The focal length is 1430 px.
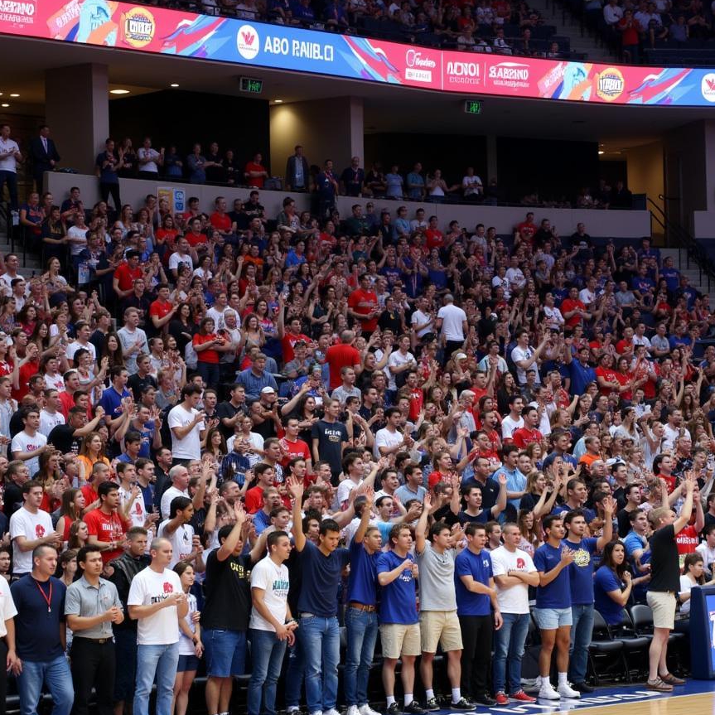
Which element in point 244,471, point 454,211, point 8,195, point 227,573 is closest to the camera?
point 227,573

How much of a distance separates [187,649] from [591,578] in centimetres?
439

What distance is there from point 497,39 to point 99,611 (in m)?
20.0

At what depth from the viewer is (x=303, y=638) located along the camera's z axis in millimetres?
12536

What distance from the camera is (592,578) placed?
14.4m

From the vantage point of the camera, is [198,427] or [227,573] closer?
[227,573]

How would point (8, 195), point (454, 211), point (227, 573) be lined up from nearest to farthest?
point (227, 573) < point (8, 195) < point (454, 211)

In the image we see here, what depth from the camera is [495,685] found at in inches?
539

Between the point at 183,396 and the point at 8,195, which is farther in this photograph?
the point at 8,195

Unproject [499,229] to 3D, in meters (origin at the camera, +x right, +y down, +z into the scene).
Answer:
(2.89, -2.60, 29.18)

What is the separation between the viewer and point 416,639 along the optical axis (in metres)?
13.0

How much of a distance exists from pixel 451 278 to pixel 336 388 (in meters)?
6.49

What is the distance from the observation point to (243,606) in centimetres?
1221

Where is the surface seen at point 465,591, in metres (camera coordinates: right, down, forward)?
(1.01, 2.21, 13.47)

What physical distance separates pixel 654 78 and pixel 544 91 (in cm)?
263

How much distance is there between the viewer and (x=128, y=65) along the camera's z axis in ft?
82.2

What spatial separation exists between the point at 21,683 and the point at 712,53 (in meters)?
23.6

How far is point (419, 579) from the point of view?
13357mm

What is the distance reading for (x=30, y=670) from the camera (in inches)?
439

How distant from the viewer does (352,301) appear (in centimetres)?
2115

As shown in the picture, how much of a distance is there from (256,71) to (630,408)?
10241 mm

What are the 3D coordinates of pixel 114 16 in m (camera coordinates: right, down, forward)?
(-3.92, -5.50, 23.22)
